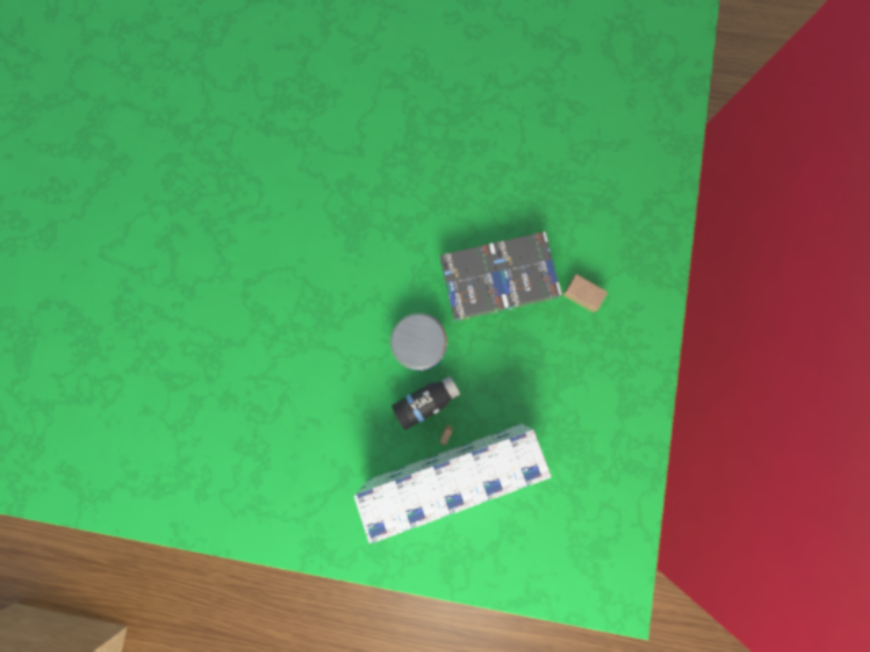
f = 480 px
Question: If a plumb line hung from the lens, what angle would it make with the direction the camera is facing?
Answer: 7°

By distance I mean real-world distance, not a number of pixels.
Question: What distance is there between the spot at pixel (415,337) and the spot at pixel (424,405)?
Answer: 4.0 inches

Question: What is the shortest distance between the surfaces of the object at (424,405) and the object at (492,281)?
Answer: 3.4 inches

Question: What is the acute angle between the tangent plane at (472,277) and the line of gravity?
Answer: 90°

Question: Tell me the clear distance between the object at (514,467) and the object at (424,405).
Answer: 2.0 inches

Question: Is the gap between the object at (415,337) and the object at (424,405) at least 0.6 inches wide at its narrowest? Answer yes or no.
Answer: yes

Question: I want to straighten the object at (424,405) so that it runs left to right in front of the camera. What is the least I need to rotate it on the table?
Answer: 30°

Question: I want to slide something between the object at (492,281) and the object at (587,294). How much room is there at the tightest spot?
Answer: 0.4 inches

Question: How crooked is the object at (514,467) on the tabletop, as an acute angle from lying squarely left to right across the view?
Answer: 20°

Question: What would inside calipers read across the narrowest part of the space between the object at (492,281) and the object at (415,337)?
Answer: 0.8 inches

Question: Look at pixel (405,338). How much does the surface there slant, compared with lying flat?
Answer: 0°

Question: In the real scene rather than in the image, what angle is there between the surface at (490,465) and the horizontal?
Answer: 0°

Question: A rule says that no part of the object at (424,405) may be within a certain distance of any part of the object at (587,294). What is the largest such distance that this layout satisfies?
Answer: 8.5 inches

